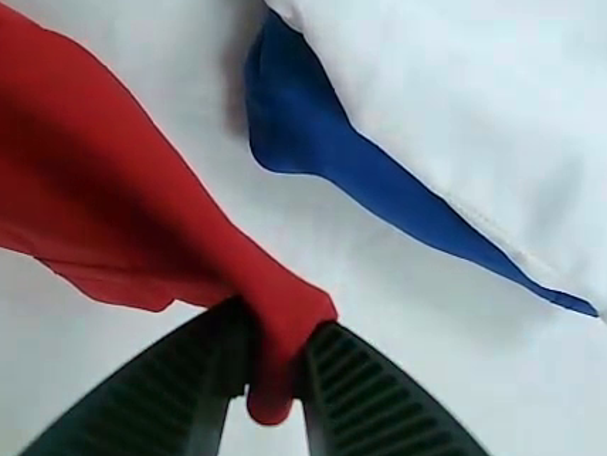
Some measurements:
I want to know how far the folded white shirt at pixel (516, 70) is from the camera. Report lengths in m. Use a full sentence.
The folded white shirt at pixel (516, 70) has a depth from the camera of 0.179 metres.

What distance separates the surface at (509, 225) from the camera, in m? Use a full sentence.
In this image, the depth of the surface at (509, 225) is roughly 0.189 metres.

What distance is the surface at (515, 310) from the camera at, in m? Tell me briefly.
The scene depth at the surface at (515, 310) is 0.248 metres.

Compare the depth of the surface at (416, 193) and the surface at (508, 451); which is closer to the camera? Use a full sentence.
Comparing the surface at (416, 193) and the surface at (508, 451), the smaller distance from the camera belongs to the surface at (416, 193).

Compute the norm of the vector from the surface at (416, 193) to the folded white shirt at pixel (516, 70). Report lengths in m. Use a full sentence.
distance from the surface at (416, 193) to the folded white shirt at pixel (516, 70) is roughly 0.050 metres

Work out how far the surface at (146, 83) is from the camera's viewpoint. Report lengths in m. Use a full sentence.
Measured from the camera, the surface at (146, 83) is 0.220 metres away.

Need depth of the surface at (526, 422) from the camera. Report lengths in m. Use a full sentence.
Along the camera's viewing axis, the surface at (526, 422) is 0.255 metres out.

